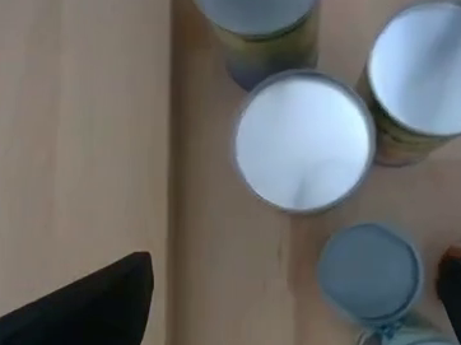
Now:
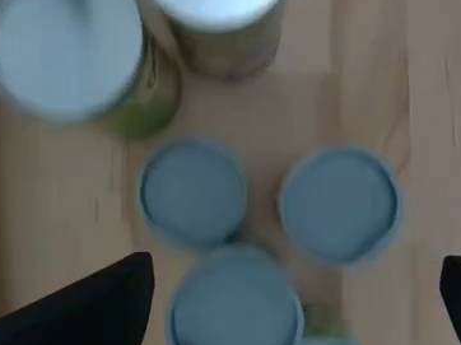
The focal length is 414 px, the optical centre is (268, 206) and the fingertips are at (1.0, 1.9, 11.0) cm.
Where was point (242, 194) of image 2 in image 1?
[415, 277]
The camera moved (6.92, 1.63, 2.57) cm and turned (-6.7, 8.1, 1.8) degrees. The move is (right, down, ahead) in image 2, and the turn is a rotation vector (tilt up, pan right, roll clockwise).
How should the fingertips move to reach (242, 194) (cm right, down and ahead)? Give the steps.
Same point in image 1: (415, 277)
Lens distortion: small
With the camera's turn undone = (415, 277) rotated by (6.7, -8.1, -1.8) degrees = (352, 223)
Shift in x = 352 - 242 = 110 px
Pixels from centre = 352 - 268 = 84 px
Depth = (focal length · move right - pixels from centre · move ahead) / shift = (414 · 6.92 - 84 · 2.57) / 110 = (2864.88 - 215.88) / 110 = 2649 / 110 = 24.1 cm
Right of the camera = (x - centre x) · depth / focal length = (242 - 268) · 24.1 / 414 = -1.5 cm
Down from the camera = (y - centre y) · depth / focal length = (194 - 206) · 24.1 / 414 = -0.7 cm
Offset = (right, down, depth) - fingertips = (-1.5, -0.7, 24.1) - (1.0, 1.9, 11.0) = (-2.5, -2.6, 13.1) cm
Between the fingers? no
